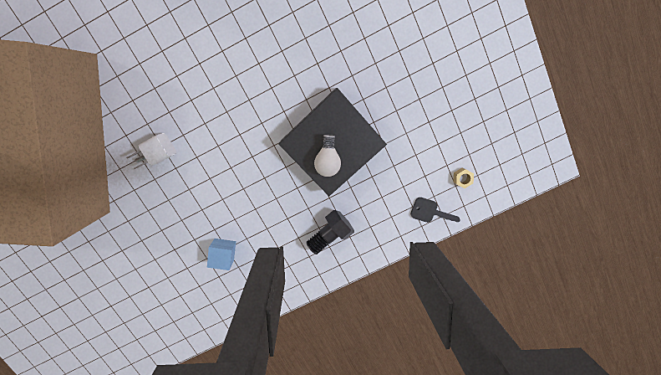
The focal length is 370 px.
1. Guess how far the cube at 221,254 is from the lens.
~40.3 cm
2. Roughly how far is the key at 429,211 from the plug at 155,150 in the actual scene?
~30.5 cm
3. Give me the range from the camera to the box at 347,143.
~37.2 cm
